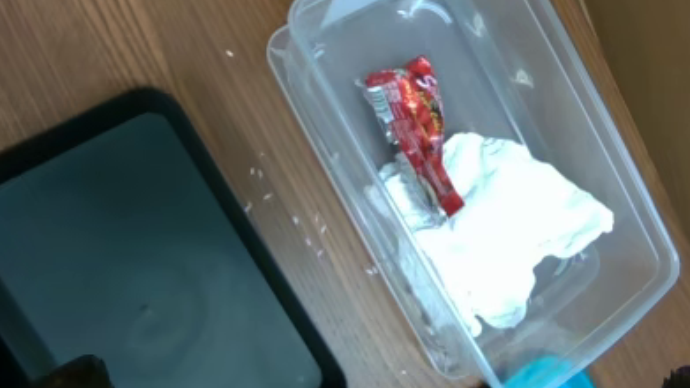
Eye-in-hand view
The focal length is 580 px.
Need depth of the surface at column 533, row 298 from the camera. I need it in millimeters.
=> Somewhere near 502 millimeters.
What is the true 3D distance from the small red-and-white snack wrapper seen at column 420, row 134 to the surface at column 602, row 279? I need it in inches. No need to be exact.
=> Best guess: 8 inches.
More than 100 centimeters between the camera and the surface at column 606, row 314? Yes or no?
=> no
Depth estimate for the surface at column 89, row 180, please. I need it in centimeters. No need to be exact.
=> 42 centimeters.
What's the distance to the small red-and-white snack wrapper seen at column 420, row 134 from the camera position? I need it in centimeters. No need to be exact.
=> Roughly 46 centimeters from the viewpoint.
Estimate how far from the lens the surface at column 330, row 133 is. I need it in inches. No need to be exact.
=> About 18 inches.
